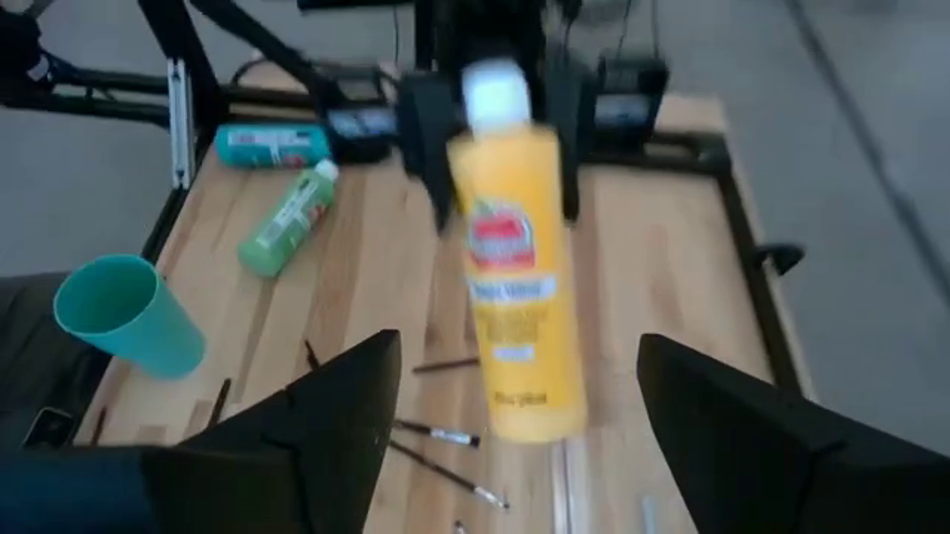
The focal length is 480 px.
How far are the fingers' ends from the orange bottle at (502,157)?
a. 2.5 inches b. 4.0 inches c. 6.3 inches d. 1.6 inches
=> b. 4.0 inches
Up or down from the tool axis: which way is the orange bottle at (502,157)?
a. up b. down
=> a. up
